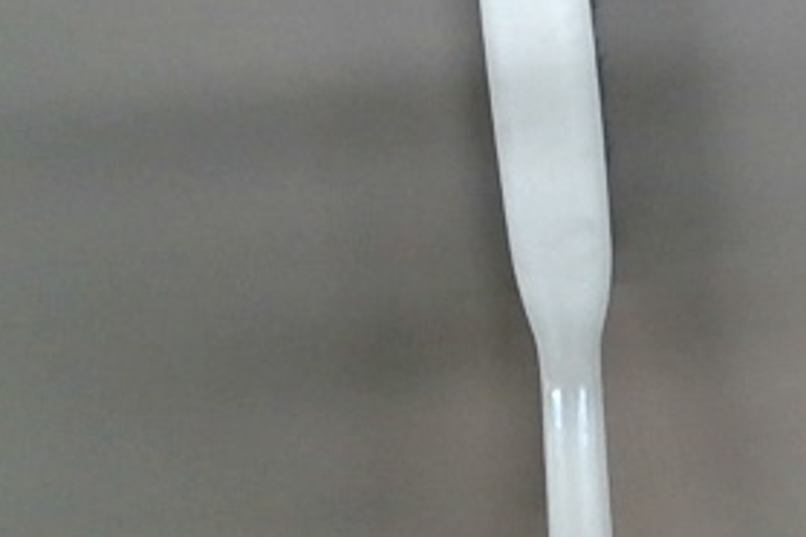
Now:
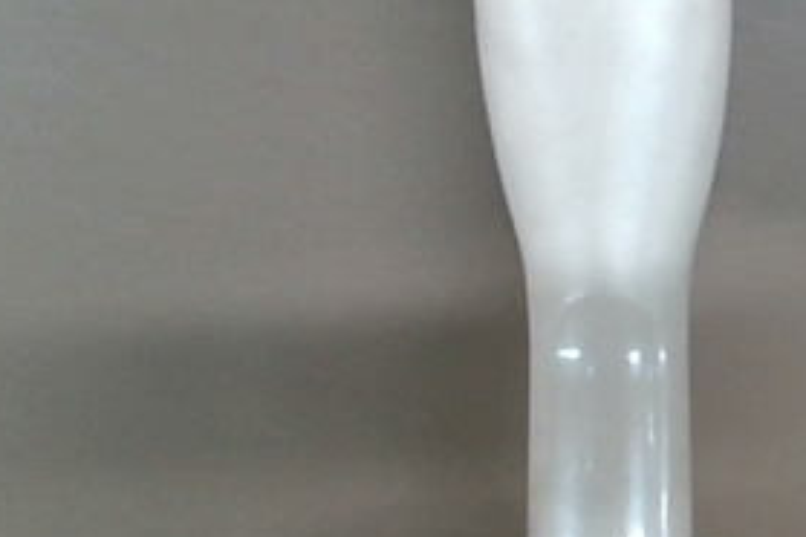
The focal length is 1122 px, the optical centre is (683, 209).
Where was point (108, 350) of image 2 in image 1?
[182, 319]
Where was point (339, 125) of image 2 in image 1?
[288, 207]
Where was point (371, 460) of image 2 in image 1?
[319, 367]
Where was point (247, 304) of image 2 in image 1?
[250, 295]
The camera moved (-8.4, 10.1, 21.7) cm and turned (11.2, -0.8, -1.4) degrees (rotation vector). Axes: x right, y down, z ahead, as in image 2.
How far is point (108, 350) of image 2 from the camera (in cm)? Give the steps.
In image 1: (182, 319)
Lens distortion: small
With the camera's turn undone = (182, 319) rotated by (-11.2, 0.8, 1.4) degrees = (177, 534)
Disparity in y = 534 - 350 = 184 px
Pixels from centre = 534 - 209 = 325 px
Depth = (focal length · move down - pixels from centre · move ahead) / disparity = (1122 · 10.1 - 325 · 21.7) / 184 = (11332.2 - 7052.5) / 184 = 4279.7 / 184 = 23.3 cm
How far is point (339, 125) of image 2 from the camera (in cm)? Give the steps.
In image 1: (288, 207)
Lens distortion: small
With the camera's turn undone = (288, 207) rotated by (-11.2, 0.8, 1.4) degrees = (296, 419)
Disparity in y = 419 - 125 = 294 px
Pixels from centre = 419 - 209 = 210 px
Depth = (focal length · move down - pixels from centre · move ahead) / disparity = (1122 · 10.1 - 210 · 21.7) / 294 = (11332.2 - 4557) / 294 = 6775.2 / 294 = 23.0 cm
